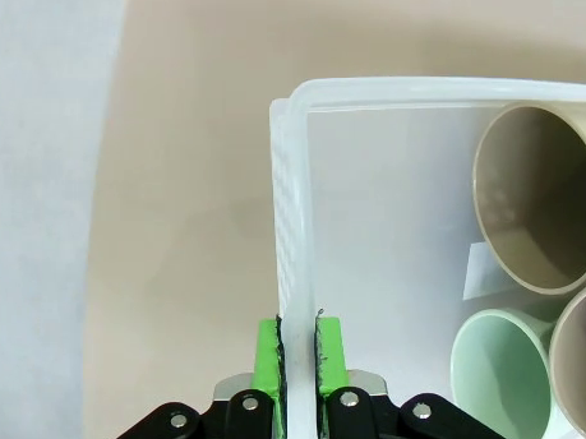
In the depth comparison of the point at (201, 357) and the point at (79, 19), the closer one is the point at (201, 357).
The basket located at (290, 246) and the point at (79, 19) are 1.276 meters apart.
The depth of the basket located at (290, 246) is 0.155 meters.
